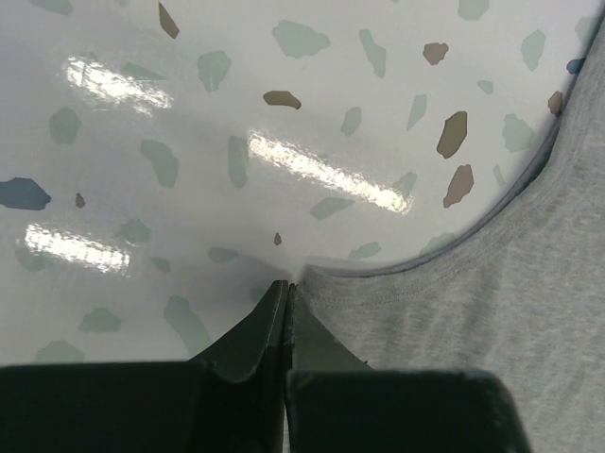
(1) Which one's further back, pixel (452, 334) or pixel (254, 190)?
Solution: Pixel (452, 334)
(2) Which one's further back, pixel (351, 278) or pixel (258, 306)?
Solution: Pixel (351, 278)
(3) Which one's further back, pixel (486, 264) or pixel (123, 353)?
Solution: Pixel (486, 264)
